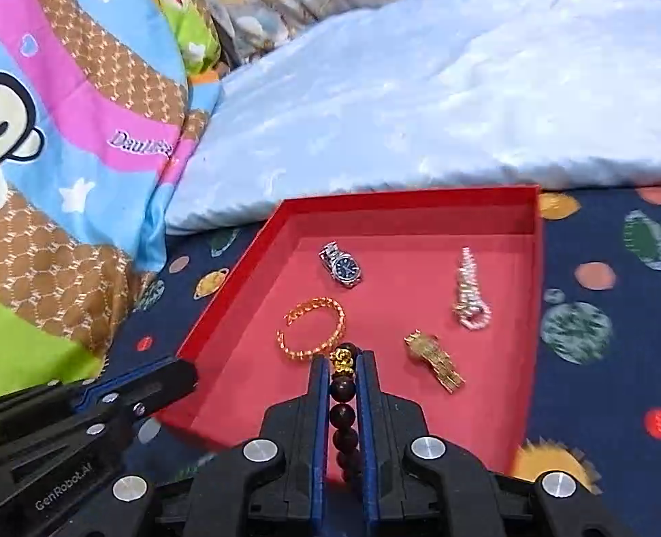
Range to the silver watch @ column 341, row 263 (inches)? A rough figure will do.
Approximately 14 in
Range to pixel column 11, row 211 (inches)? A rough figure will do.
Approximately 17 in
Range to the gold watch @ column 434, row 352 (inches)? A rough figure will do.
Approximately 10 in
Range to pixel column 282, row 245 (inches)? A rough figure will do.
Approximately 16 in
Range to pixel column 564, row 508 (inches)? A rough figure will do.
Approximately 2 in
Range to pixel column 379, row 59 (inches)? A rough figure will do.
Approximately 27 in
